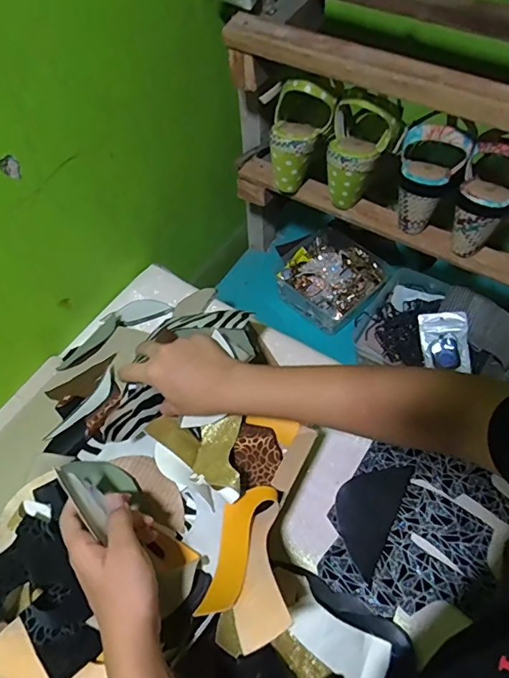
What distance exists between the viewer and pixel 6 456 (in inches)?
21.37

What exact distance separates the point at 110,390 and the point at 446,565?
41.7cm

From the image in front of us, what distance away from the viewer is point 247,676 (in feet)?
1.47

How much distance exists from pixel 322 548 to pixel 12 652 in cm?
31.4

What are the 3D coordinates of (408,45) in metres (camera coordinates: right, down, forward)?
(0.234, -0.444, 0.724)

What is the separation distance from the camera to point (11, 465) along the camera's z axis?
0.52 metres

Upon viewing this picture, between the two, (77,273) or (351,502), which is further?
(77,273)

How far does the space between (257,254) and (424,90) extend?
51.4 centimetres

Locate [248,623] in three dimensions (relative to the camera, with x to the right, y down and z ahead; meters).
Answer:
(-0.005, 0.232, 0.389)

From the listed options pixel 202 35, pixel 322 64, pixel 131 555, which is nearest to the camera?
pixel 131 555

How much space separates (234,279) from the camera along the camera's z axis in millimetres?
928

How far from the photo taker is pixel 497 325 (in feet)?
2.60

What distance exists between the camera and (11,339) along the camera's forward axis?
59.0 cm

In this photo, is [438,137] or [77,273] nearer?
[438,137]

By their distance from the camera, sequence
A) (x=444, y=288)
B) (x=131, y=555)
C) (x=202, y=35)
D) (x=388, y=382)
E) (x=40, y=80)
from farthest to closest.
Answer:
(x=444, y=288) → (x=202, y=35) → (x=40, y=80) → (x=388, y=382) → (x=131, y=555)

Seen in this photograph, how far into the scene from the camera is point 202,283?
92.9cm

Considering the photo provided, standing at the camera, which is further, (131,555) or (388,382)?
(388,382)

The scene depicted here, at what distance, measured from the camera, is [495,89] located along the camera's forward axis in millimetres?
459

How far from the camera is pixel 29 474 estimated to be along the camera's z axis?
0.47 m

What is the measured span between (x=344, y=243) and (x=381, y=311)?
6.47 inches

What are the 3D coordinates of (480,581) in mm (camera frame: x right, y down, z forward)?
(244, 262, 516)

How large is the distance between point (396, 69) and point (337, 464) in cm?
44.7

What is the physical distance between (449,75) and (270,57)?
0.20 meters
